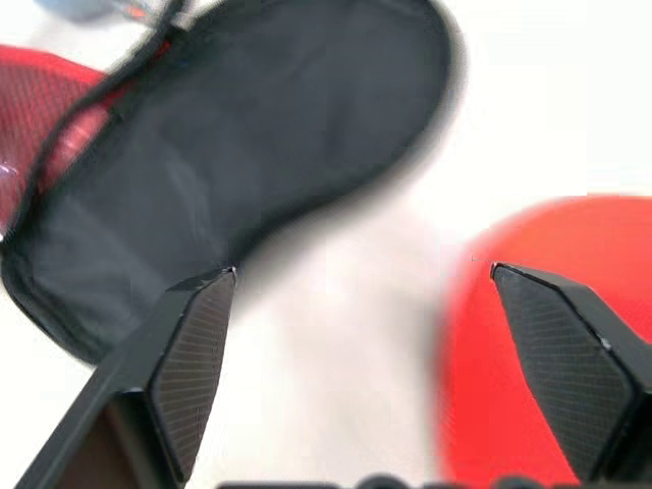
Prompt: the spot at pixel (x=317, y=220) further than 40cm from cam
Return JSON.
Response: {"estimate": false}

Prompt: Looking at this photo, what's the depth of the pale table @ (x=336, y=378) (centimeters)? Return JSON.
Response: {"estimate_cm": 17.0}

Prompt: how far away is the spot at pixel (x=247, y=250) from the camera in this shot
I need it in centimeters. Return JSON.
Response: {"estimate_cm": 19.9}

Prompt: The spot at pixel (x=130, y=92) or the spot at pixel (x=546, y=359), farther from camera? Return JSON.
Response: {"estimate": "spot at pixel (x=130, y=92)"}

